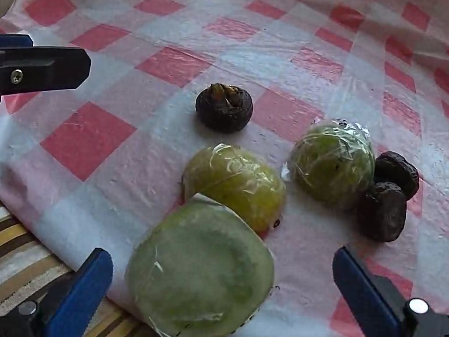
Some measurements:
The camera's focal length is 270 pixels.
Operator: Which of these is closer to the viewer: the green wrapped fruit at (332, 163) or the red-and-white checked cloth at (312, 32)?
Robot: Pretty sure it's the green wrapped fruit.
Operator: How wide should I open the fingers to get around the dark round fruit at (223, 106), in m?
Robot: 0.042 meters wide.
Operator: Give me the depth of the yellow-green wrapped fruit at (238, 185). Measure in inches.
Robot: Somewhere near 5.4 inches.
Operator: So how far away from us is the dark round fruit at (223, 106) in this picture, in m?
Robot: 0.182 meters or so.
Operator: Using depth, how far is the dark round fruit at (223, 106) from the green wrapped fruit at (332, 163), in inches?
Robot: Roughly 3.2 inches.
